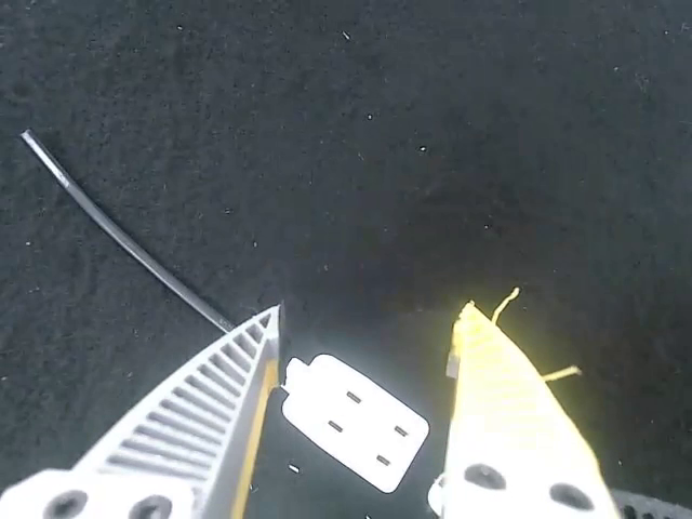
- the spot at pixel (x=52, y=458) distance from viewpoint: 175 millimeters
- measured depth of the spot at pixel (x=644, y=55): 274 millimeters
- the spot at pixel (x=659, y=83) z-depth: 272 millimeters
